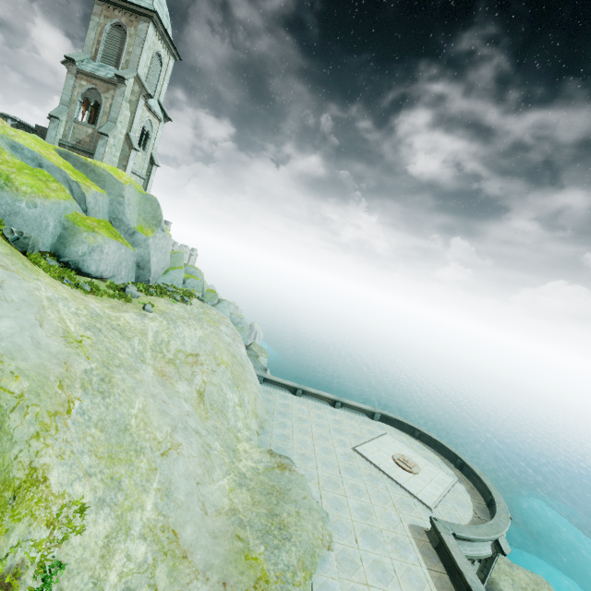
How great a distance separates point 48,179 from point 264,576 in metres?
21.9

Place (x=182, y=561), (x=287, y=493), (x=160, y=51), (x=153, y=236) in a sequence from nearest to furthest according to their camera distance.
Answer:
1. (x=182, y=561)
2. (x=287, y=493)
3. (x=153, y=236)
4. (x=160, y=51)

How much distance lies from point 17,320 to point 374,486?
19161 mm

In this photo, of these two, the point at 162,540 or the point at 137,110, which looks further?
the point at 137,110

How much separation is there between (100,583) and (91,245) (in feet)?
50.7

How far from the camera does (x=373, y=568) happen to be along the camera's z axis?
485 inches

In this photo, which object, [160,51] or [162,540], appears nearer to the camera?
[162,540]

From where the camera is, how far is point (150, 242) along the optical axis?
2181cm

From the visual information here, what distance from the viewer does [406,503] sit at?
17016 mm

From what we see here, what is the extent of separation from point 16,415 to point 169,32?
35554 mm

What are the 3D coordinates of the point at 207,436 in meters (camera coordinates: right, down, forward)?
(-4.38, 7.00, 14.69)

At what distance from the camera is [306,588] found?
34.3 feet

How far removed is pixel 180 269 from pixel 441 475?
2626 centimetres

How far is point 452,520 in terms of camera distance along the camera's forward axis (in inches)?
665

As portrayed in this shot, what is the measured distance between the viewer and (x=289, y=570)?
1059 centimetres

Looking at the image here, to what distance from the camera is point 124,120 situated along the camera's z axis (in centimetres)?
2561

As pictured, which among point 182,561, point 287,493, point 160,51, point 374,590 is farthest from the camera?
point 160,51

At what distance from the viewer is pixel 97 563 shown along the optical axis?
8.24 metres

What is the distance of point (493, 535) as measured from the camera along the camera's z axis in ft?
50.6

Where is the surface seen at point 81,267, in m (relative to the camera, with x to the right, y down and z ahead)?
(-12.37, -1.63, 17.09)

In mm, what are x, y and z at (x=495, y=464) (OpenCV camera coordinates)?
(48078, 40750, 71062)

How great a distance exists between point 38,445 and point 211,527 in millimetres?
6584
